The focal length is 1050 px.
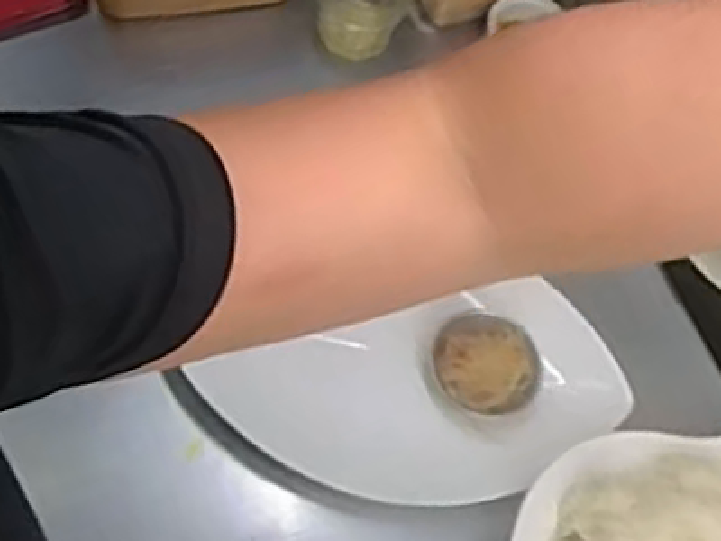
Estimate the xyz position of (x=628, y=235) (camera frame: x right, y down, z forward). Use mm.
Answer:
(79, -11, 324)

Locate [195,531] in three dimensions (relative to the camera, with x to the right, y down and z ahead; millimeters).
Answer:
(-113, 178, 716)

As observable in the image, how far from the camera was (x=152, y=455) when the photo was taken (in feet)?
2.34

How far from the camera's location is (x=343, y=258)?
295 mm

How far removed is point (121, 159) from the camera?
273 mm

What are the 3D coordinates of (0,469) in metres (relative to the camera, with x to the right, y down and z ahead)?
(-0.109, 0.061, 0.311)

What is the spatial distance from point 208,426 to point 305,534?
99 mm

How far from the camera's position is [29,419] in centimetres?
68.8

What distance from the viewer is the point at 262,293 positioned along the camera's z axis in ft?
0.93

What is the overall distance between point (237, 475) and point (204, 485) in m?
0.02

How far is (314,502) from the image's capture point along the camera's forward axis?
732 millimetres

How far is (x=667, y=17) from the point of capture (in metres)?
0.32

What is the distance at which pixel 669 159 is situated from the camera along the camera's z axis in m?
0.31

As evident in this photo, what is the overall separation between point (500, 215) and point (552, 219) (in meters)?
0.01

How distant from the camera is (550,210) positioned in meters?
0.32

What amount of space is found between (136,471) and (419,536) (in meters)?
0.20
